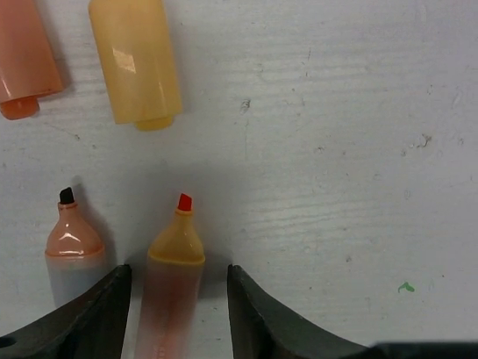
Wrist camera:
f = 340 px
Query: If the gripper must move away from the stubby translucent orange cap at <13, 55>, should it shift left or right in this view?
Result: right
Query: If the two vertical halves of the frame changed places, would the stubby translucent yellow cap at <136, 60> be found to the left of the centre line?
Result: no
Query: Were the stubby translucent orange cap at <13, 55> exchanged with an item placed at the very middle of the picture, in which direction, right or left, would the item be carried?
Result: left
